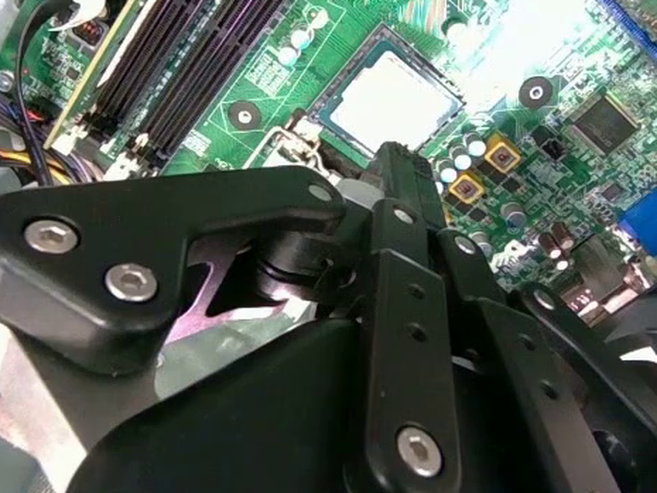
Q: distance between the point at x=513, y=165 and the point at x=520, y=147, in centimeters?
~0.8 centimetres

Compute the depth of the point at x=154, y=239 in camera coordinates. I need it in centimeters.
~8.2 centimetres

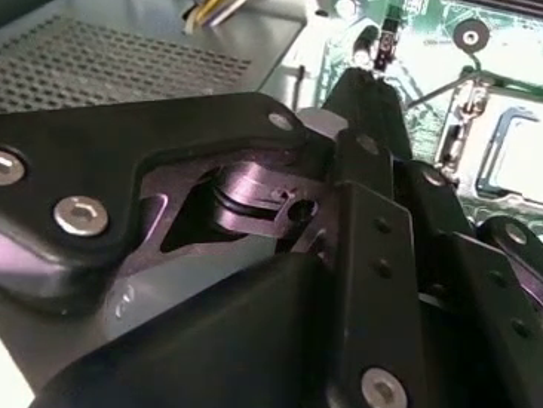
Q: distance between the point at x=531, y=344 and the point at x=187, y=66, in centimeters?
~13.3 centimetres

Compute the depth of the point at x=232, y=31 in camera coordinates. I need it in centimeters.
~20.2 centimetres

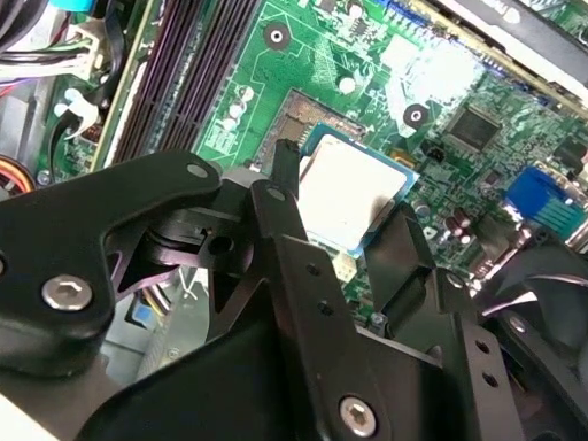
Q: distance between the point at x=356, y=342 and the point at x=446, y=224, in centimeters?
~18.9 centimetres

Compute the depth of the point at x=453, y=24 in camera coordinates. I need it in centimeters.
~13.0 centimetres

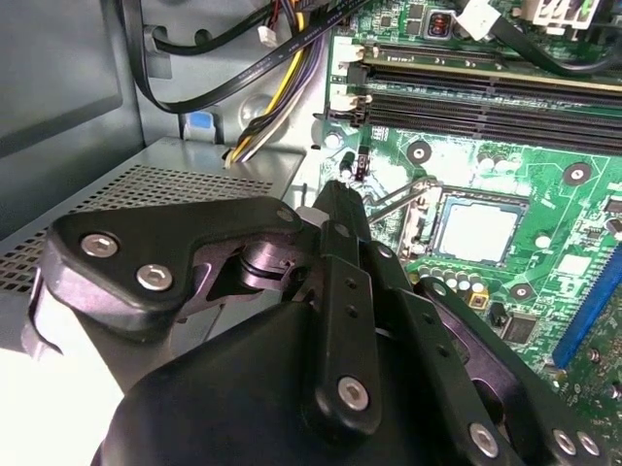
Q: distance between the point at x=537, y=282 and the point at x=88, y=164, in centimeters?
~25.0 centimetres

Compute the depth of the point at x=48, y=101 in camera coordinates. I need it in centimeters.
~15.8 centimetres

